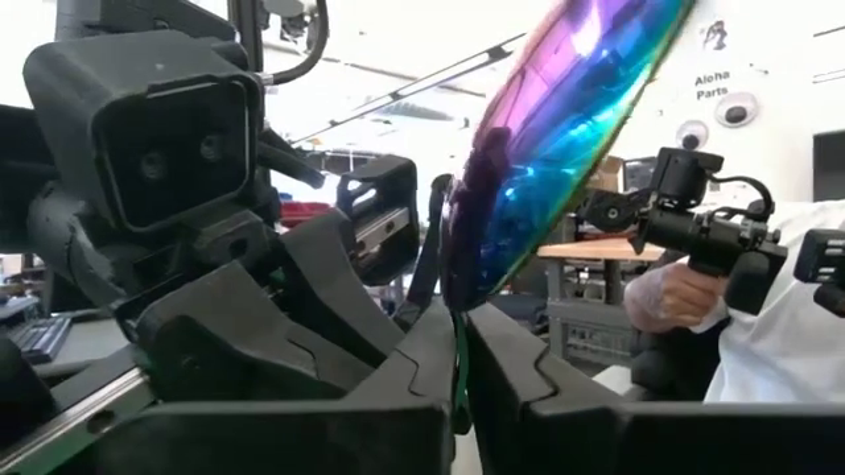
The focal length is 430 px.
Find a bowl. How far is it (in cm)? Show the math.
Location: (568, 132)
Edge pixels: (490, 104), (594, 168)
Size in the image = √((594 − 490)² + (168 − 104)²) = 122 px
Physical size ≈ 2.0 cm
Distance from the camera = focal length × physical size / size in the image = 430 × 2.0 / 122 = 7.0 cm
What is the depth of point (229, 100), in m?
0.132
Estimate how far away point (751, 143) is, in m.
2.980
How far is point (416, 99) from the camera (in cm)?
488.2
